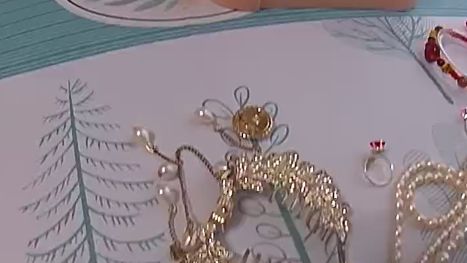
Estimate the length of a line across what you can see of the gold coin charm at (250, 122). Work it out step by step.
Real size ≈ 2.0 cm
Opposite edges: (232, 118), (272, 128)
Size in pixels = sqrt((272 - 232)^2 + (128 - 118)^2) = 41 px
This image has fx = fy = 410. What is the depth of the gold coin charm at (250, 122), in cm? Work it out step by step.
Depth = focal length * real size / size in pixels = 410 * 2.0 / 41 = 20.0 cm
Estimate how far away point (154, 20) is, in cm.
24.1
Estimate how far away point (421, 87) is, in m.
0.21
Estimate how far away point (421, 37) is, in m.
0.24
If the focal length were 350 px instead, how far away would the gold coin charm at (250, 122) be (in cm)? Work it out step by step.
Depth = focal length * real size / size in pixels = 350 * 2.0 / 41 = 17.1 cm
